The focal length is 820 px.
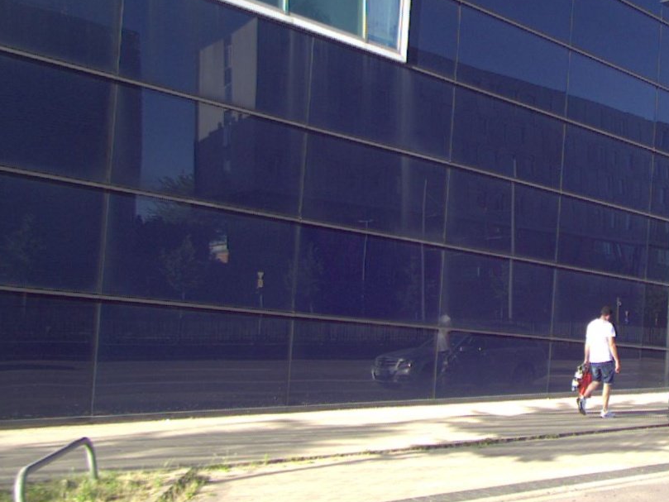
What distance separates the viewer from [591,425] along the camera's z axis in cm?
1135

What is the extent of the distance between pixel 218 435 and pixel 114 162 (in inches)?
144

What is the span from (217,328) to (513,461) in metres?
4.75

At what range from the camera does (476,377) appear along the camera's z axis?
14.0 meters

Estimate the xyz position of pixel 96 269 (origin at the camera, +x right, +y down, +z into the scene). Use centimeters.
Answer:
(-292, 25, 1105)

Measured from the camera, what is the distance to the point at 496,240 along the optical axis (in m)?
14.4

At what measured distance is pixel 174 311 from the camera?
11531 mm

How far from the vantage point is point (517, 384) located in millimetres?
14574

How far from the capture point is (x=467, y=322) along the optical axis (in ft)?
45.9

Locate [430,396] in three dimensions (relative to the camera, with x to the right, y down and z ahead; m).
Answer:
(1.61, 2.34, 13.54)

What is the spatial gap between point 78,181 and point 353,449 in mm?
4736

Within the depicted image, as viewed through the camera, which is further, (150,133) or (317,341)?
(317,341)

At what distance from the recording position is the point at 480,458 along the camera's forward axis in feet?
29.4

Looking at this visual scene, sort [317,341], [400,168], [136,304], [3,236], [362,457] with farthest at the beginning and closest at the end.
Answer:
[400,168] → [317,341] → [136,304] → [3,236] → [362,457]

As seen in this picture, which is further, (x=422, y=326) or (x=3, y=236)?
(x=422, y=326)

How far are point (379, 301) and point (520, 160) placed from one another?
3.92 meters

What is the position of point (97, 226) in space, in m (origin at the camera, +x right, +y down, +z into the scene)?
(-2.88, -0.27, 11.01)

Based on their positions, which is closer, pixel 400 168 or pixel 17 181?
pixel 17 181

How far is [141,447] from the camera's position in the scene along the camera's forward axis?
9.23 m

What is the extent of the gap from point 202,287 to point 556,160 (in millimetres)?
7290

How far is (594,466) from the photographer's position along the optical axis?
28.3 feet

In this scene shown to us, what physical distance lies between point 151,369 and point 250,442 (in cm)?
238

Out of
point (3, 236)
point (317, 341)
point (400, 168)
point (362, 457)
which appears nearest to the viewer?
point (362, 457)
